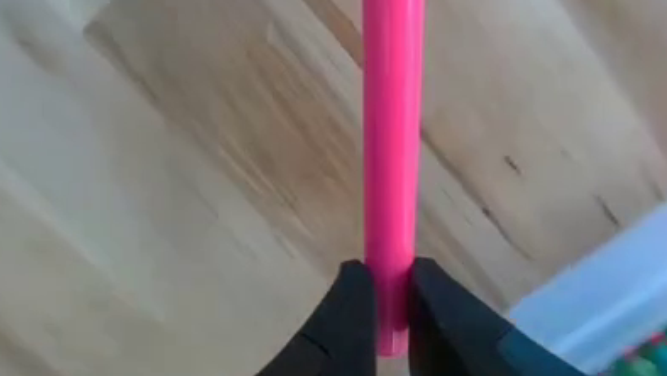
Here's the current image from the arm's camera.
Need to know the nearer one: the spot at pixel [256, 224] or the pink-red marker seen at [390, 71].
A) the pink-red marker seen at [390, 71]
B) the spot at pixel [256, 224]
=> A)
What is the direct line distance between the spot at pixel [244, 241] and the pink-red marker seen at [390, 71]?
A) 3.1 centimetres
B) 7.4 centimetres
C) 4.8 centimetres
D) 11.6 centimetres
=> B)
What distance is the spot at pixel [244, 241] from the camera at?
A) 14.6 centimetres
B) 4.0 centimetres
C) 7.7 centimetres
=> A)
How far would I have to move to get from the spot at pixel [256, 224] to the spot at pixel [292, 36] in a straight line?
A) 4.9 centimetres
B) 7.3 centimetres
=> A)
